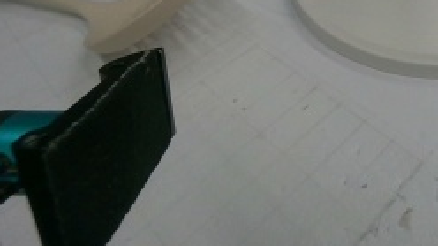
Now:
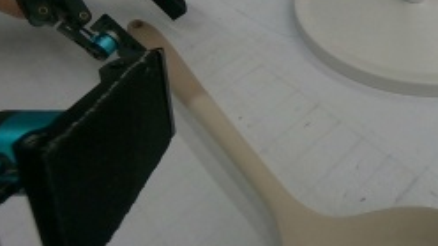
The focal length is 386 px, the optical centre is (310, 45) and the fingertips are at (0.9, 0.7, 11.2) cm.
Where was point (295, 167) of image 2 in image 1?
[293, 152]
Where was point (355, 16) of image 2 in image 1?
out of view
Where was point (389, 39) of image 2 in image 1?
[391, 19]
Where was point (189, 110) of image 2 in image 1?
[182, 92]
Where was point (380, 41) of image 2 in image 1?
[382, 20]
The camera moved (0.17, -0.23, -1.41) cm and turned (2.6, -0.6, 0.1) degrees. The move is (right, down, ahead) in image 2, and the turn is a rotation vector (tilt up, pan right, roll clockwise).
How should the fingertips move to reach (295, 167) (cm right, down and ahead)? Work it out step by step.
Match in image 1: (293, 152)
Lens distortion: small
With the camera's turn undone = (293, 152) rotated by (-2.6, 0.6, -0.1) degrees = (297, 171)
Shift in y = 171 − 167 = 4 px, too small to triangulate
Depth ≈ 22.4 cm
Right of the camera = (x − centre x) × depth / focal length = (295 − 310) × 22.4 / 386 = -0.9 cm
Down from the camera = (y − centre y) × depth / focal length = (167 − 45) × 22.4 / 386 = 7.1 cm
From the fingertips = (right, down, depth) − fingertips = (-0.9, 7.1, 22.4) − (0.9, 0.7, 11.2) = (-1.8, 6.4, 11.2) cm
Between the fingers? no
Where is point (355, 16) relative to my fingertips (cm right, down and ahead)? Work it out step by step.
Match in image 1: out of view, so can't triangulate
Depth ≈ 31.5 cm
Right of the camera = (x − centre x) × depth / focal length = (355 − 310) × 31.5 / 386 = 3.7 cm
Down from the camera = (y − centre y) × depth / focal length = (16 − 45) × 31.5 / 386 = -2.4 cm
From the fingertips = (right, down, depth) − fingertips = (3.7, -2.4, 31.5) − (0.9, 0.7, 11.2) = (2.8, -3.1, 20.3) cm
Between the fingers? no
